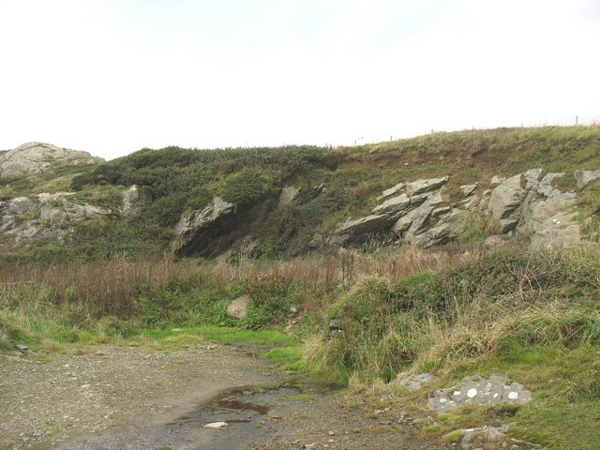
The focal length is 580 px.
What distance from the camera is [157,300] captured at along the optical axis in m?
19.2

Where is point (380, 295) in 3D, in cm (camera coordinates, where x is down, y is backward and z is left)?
(142, -1160, -160)

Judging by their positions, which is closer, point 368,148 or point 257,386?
point 257,386

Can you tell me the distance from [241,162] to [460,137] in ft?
38.6

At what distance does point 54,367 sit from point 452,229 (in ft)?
57.5

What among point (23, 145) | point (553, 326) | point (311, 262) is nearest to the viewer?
point (553, 326)

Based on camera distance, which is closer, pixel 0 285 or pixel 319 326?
pixel 319 326

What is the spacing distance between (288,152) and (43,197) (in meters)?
13.6

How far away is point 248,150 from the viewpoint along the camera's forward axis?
113ft

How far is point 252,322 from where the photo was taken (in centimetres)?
1806

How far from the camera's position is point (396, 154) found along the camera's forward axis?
30922 millimetres

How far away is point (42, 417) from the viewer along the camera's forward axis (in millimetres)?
8406

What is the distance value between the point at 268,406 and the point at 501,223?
1667 centimetres

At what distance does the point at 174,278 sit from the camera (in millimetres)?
20156

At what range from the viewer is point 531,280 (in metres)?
10.0

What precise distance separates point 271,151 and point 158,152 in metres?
7.97

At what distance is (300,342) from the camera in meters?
15.5

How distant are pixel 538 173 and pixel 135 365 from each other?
18443 millimetres

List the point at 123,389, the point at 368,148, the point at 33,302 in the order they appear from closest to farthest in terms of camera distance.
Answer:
the point at 123,389
the point at 33,302
the point at 368,148

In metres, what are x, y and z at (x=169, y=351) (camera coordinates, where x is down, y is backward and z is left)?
(3.09, -14.20, 3.20)

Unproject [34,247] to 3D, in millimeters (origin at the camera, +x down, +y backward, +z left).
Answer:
(1096, -27672, 12679)

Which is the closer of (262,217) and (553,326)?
(553,326)

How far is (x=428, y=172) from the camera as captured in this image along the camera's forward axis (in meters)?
28.4
